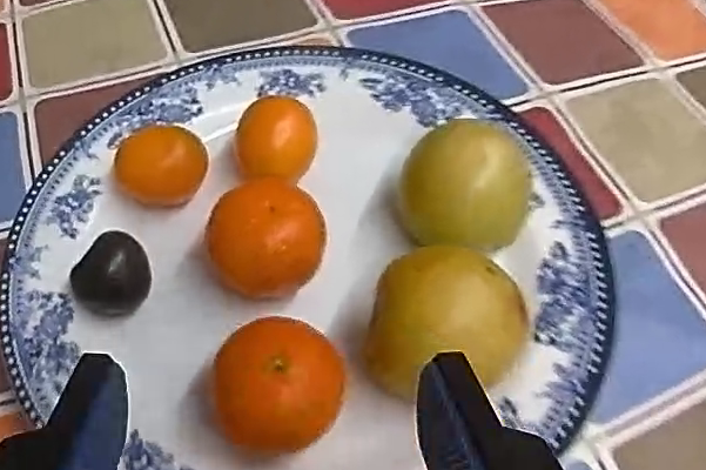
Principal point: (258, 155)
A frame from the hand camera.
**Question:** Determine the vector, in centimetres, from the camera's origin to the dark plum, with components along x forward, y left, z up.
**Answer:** (23.5, 5.2, -3.1)

